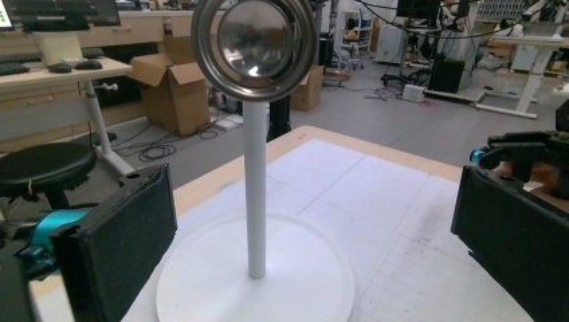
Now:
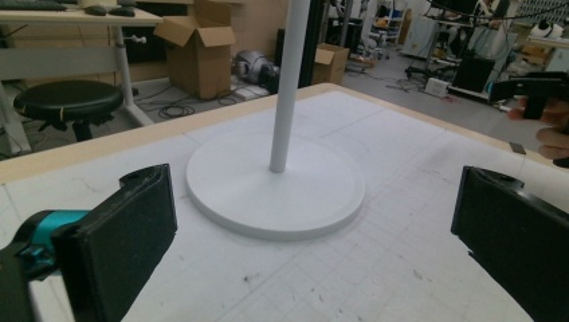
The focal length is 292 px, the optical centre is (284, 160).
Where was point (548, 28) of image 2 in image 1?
[509, 28]
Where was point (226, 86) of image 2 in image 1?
[205, 119]
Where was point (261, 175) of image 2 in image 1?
[240, 284]
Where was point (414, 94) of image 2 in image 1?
[392, 102]
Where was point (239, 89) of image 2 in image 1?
[219, 120]
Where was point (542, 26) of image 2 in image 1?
[503, 25]
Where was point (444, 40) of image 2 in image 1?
[414, 44]
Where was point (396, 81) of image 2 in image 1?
[373, 90]
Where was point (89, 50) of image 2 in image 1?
[59, 104]
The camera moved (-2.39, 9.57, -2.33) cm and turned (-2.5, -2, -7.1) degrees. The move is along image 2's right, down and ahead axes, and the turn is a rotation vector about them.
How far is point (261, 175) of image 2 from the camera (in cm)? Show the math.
In image 1: (240, 284)
Lens distortion: small
Corrected for the turn = (240, 284) rotated by (2.5, 2, 7.1) degrees = (237, 263)
Shift in y = 263 - 175 = 88 px
Pixels from centre = 263 - 160 = 103 px
Depth = (focal length * move down - pixels from centre * move ahead) / shift = (292 * 9.57 - 103 * (-2.33)) / 88 = (2794.44 - (-239.99)) / 88 = 3034.43 / 88 = 34.5 cm
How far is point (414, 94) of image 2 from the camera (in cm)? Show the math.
In image 1: (392, 102)
Lens distortion: small
Corrected for the turn = (392, 102) rotated by (2.5, 2, 7.1) degrees = (412, 103)
Shift in y = 103 - 94 = 9 px, too small to triangulate
Estimated depth: about 298.0 cm
